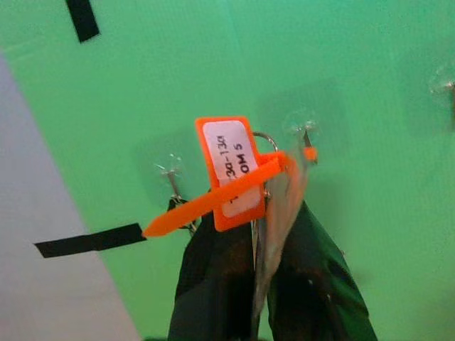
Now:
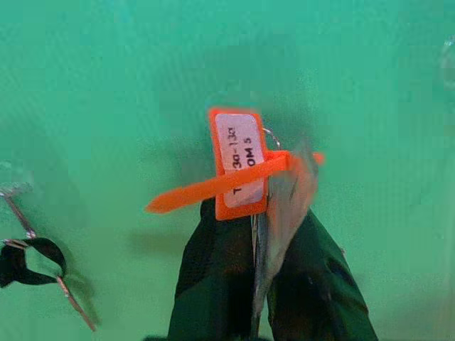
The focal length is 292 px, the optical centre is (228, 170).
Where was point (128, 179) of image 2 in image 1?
hidden
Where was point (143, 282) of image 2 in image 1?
hidden
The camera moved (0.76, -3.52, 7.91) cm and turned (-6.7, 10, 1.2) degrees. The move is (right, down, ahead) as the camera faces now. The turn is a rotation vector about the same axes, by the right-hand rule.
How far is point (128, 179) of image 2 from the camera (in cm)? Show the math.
In image 1: hidden, so can't triangulate
Estimated depth ≈ 12.9 cm
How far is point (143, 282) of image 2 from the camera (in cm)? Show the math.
In image 1: hidden, so can't triangulate
Estimated depth ≈ 15.6 cm
